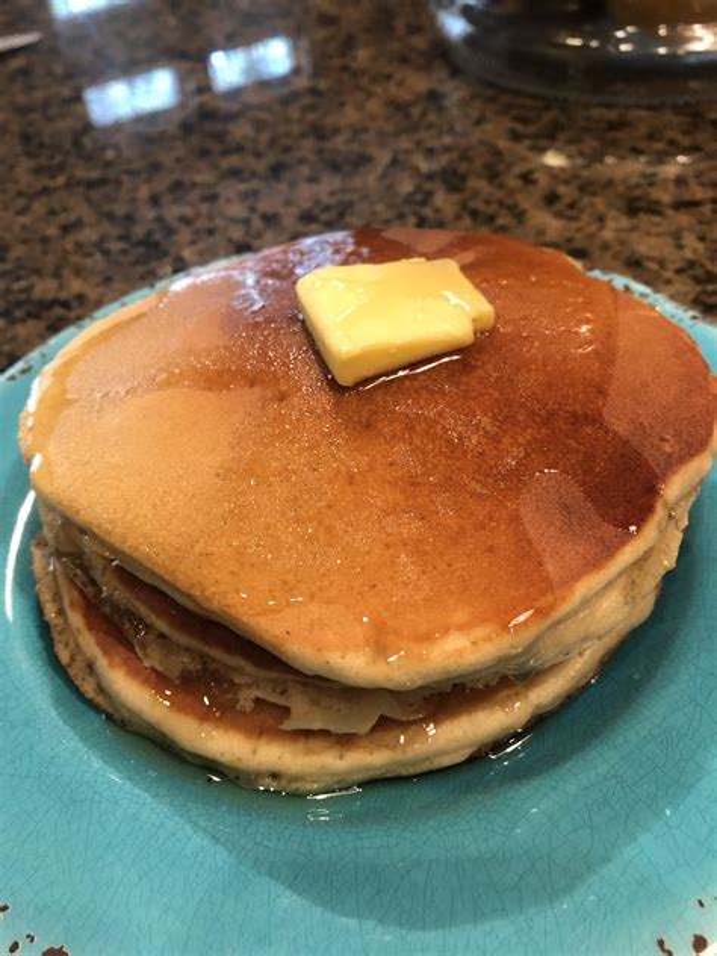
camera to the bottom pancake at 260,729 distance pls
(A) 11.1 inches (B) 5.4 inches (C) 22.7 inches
A
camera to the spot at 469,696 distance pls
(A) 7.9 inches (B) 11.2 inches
B
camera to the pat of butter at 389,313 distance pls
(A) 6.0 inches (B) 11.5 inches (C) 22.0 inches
B
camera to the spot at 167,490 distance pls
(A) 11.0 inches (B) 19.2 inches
A
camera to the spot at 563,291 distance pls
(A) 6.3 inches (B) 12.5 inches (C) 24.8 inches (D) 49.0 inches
B
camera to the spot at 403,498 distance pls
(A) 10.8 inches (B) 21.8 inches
A
